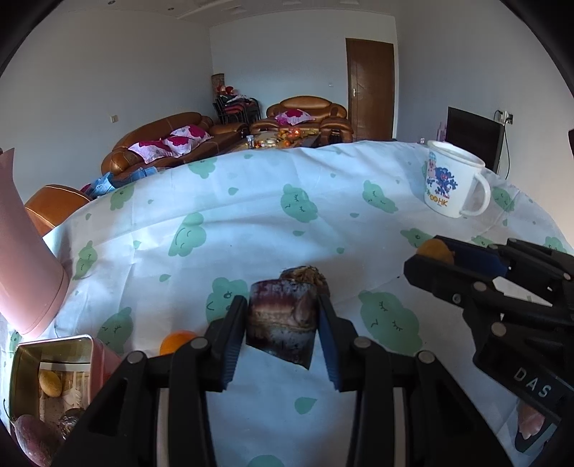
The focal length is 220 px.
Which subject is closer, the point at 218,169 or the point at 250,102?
the point at 218,169

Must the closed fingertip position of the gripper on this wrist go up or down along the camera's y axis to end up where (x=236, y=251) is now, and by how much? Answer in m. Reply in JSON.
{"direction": "up", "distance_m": 0.029}

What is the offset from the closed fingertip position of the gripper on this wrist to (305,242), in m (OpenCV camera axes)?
(0.025, -0.038, 0.095)

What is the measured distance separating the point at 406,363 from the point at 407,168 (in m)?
0.352

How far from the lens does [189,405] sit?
4.7 centimetres

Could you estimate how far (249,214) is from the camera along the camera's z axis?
270mm

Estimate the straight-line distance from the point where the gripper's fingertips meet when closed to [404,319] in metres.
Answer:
0.104

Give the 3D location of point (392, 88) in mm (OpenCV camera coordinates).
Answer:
(2041, -2863, 2860)

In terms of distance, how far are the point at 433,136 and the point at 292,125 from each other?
1.983 meters

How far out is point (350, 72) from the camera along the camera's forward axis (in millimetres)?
2873

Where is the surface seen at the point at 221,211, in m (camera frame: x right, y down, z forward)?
(-0.075, -0.043, 0.269)

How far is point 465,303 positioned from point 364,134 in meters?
4.363

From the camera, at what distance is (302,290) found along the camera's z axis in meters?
0.103

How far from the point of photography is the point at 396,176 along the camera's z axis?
1.017 ft

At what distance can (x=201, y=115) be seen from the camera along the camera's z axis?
9.820 ft

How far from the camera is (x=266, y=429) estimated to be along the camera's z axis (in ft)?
0.321

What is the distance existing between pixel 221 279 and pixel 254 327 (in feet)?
0.348

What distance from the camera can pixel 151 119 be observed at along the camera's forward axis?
7.504 feet

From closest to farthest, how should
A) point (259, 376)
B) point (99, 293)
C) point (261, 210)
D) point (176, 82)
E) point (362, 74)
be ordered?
1. point (259, 376)
2. point (99, 293)
3. point (261, 210)
4. point (176, 82)
5. point (362, 74)

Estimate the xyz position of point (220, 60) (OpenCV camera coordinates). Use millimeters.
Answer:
(-1213, -3680, 3090)

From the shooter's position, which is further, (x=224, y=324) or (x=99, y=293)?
(x=99, y=293)

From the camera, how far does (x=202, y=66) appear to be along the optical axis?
2894 mm

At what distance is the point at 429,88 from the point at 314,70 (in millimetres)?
2088

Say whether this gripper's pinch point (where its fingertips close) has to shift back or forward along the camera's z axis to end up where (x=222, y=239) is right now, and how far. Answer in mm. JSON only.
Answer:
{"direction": "forward", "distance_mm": 111}

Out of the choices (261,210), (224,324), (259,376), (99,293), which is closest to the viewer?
(224,324)

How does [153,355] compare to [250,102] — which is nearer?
[153,355]

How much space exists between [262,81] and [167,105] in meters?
1.854
